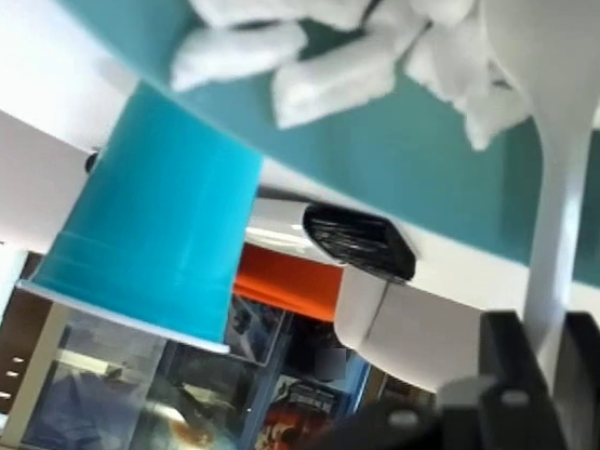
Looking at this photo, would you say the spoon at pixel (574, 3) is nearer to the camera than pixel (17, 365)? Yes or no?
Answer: yes
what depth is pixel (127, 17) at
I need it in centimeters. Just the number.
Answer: 14.8
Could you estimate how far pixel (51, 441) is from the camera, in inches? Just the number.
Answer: 234.9
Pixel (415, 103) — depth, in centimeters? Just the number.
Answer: 18.1
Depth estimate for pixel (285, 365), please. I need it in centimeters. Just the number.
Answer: 638.9
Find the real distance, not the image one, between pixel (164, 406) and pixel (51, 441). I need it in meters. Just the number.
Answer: 0.830
